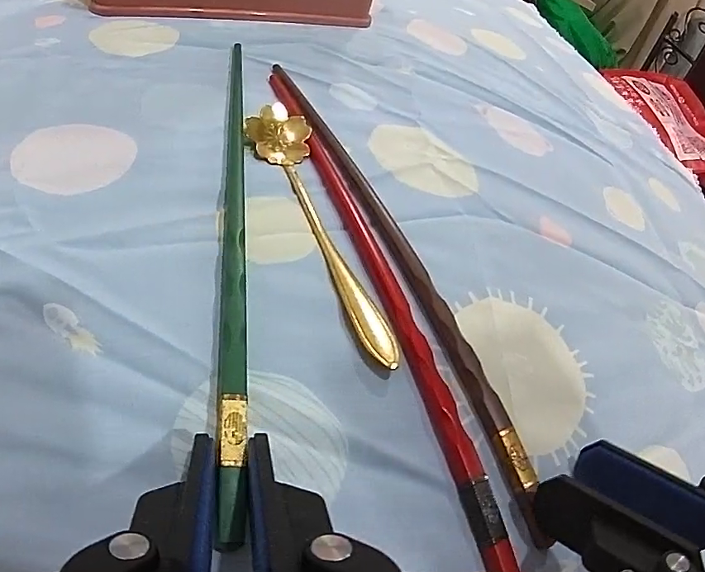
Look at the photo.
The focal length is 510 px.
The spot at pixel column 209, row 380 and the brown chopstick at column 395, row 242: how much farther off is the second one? 2.2 inches
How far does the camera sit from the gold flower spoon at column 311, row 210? 7.3 inches
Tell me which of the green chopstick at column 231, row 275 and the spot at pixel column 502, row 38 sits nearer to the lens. The green chopstick at column 231, row 275
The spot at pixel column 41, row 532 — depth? 3.6 inches
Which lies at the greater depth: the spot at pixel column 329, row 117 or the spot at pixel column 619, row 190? The spot at pixel column 619, row 190
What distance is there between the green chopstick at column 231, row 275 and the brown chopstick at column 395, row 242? 2.5 inches
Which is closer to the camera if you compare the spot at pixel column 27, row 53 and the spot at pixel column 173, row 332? The spot at pixel column 173, row 332
